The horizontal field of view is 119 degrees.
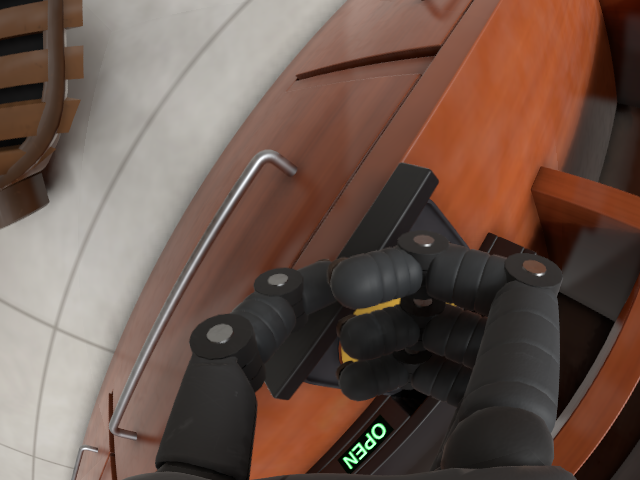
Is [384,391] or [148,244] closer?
[384,391]

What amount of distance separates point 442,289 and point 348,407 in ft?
0.728

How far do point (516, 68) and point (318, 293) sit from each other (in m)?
0.272

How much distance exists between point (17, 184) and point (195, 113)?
0.345 meters

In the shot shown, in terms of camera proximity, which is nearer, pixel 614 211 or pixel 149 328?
pixel 614 211

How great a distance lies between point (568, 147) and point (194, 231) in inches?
22.14

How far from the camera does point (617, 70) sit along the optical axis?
41.1 centimetres

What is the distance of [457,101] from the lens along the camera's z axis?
189 mm

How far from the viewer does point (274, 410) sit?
0.677 feet

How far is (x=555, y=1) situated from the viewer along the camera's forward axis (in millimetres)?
221

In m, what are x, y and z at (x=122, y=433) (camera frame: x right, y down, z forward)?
(-0.246, 0.241, 0.275)

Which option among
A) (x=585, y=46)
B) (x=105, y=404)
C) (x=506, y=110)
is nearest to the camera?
(x=506, y=110)

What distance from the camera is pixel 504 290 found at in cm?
6.6

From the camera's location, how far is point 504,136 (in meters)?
0.231

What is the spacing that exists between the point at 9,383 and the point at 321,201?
3.007ft

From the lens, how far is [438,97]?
183 millimetres

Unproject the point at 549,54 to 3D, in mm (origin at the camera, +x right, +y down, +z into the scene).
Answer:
(263, -213, 238)

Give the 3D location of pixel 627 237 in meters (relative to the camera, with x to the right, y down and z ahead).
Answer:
(0.314, -0.003, 0.203)

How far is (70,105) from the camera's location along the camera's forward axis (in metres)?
0.228

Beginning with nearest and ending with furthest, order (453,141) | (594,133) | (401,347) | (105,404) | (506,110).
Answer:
(401,347) → (453,141) → (506,110) → (594,133) → (105,404)

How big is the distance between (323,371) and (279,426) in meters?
0.081

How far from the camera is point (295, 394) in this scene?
0.210 m

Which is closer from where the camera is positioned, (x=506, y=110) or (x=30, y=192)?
(x=506, y=110)
